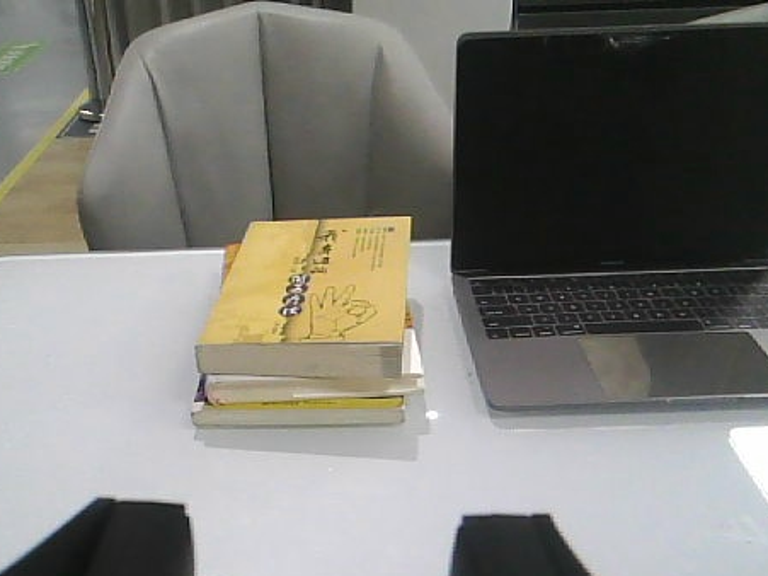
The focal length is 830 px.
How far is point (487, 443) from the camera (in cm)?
58.3
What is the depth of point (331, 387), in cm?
59.5
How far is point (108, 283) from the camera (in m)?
0.802
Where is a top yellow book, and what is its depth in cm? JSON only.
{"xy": [315, 290], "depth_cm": 63.9}
